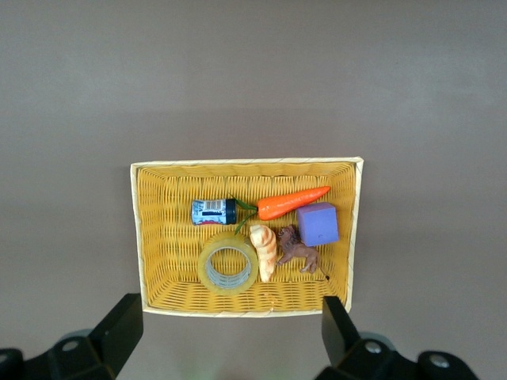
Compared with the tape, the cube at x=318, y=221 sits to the right in the photo.
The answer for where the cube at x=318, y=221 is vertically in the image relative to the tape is up.
